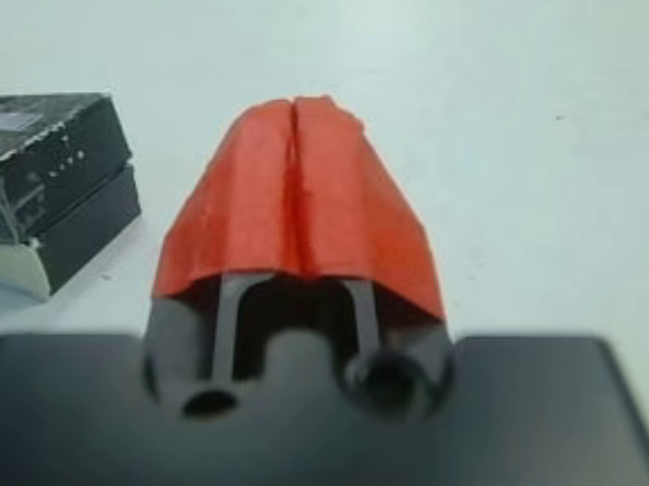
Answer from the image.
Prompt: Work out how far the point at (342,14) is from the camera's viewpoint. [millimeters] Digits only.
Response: 390

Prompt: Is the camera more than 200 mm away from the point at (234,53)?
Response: Yep.

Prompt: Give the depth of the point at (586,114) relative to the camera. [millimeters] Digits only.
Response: 288

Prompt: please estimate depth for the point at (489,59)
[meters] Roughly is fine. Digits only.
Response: 0.33

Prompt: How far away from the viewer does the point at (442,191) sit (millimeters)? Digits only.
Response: 246

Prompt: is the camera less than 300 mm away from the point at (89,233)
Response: Yep.

